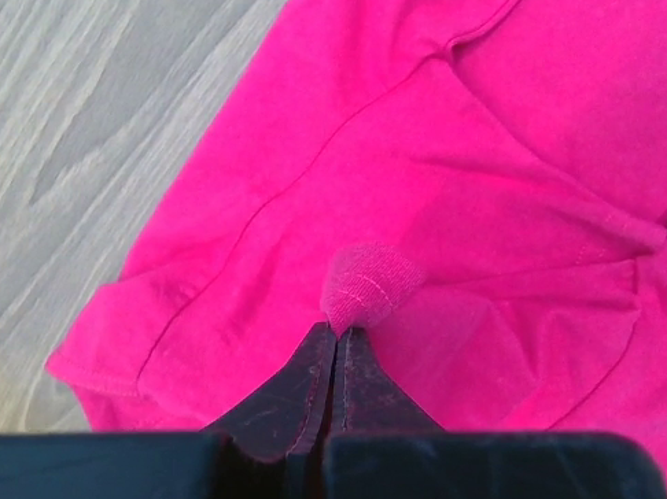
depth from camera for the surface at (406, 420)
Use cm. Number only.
8.0

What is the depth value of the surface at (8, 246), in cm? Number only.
29.7

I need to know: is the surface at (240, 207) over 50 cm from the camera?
No

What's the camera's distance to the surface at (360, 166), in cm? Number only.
22.9

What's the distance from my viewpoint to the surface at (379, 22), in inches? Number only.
8.7

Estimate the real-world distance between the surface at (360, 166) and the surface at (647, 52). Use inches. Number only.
4.7

